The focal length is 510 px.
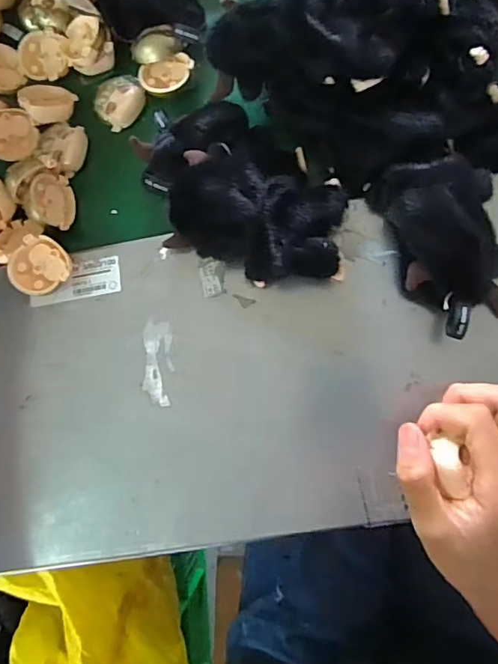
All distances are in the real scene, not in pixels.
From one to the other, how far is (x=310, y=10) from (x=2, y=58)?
0.316m

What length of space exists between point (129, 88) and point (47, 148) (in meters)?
0.094

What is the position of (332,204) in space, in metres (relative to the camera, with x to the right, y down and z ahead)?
(0.063, -0.099, 0.378)

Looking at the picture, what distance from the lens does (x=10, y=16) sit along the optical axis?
1.521ft

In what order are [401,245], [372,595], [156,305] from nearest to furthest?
[401,245]
[156,305]
[372,595]

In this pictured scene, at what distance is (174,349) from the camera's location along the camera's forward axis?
413 millimetres

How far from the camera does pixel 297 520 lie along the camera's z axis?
1.279ft

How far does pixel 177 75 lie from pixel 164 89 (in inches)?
0.71

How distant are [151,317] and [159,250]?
56 millimetres

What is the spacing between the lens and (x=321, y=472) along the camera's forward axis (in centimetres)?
39.2

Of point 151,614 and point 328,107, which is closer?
point 328,107

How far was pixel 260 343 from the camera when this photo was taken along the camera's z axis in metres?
0.403

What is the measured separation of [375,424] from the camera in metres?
0.389

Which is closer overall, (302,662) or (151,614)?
(302,662)

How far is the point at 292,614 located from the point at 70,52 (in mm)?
535

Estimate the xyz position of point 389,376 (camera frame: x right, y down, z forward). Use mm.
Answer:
(104, 29, 390)

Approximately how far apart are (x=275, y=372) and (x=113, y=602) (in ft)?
0.989

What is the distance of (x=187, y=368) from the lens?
1.349 feet

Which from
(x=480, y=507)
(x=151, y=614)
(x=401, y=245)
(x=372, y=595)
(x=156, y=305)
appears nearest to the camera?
(x=480, y=507)

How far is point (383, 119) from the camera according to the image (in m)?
0.372

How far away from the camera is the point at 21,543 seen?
439 millimetres

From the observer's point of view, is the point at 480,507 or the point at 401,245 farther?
the point at 401,245

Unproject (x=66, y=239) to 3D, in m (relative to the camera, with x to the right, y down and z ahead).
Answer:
(-0.163, -0.084, 0.442)
